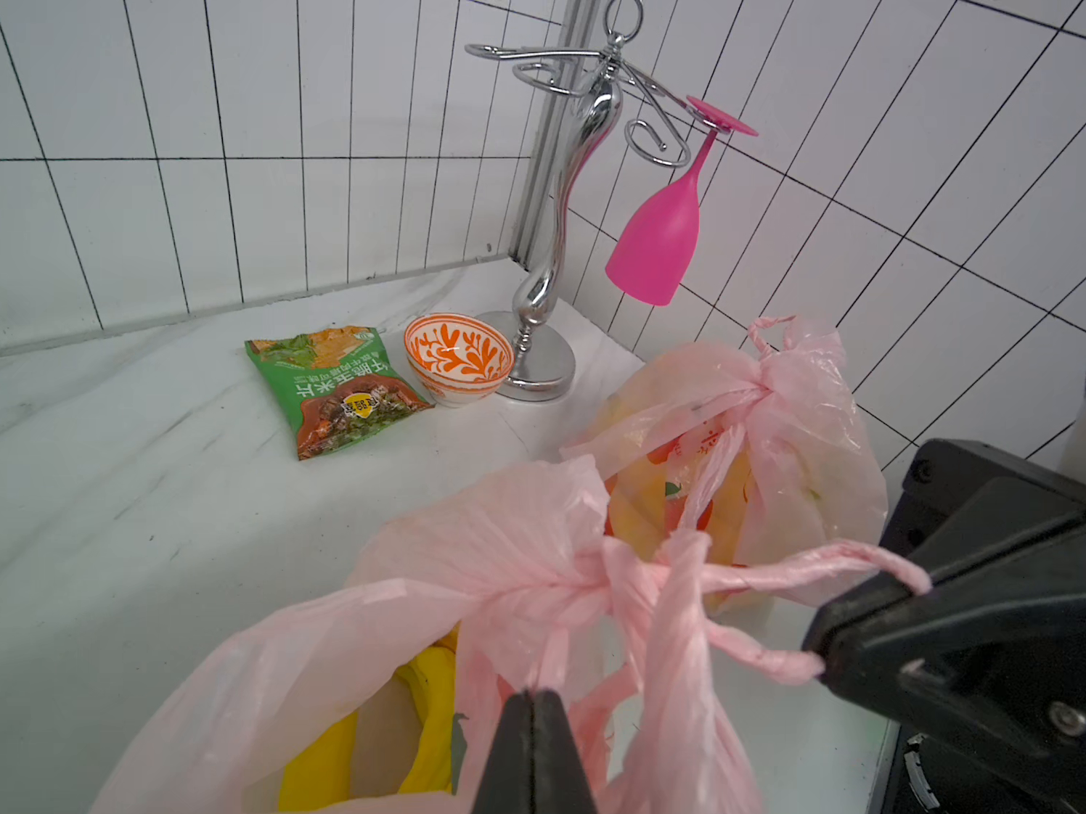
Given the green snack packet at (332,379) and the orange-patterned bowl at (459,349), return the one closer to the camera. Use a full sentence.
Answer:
Comparing the green snack packet at (332,379) with the orange-patterned bowl at (459,349), the nearer to the camera is the green snack packet.
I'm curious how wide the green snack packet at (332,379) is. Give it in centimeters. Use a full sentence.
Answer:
The width of the green snack packet at (332,379) is 10.9 cm.
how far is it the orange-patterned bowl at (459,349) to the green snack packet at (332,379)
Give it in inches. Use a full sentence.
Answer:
Measured in 3D, the distance from the orange-patterned bowl at (459,349) to the green snack packet at (332,379) is 5.7 in.
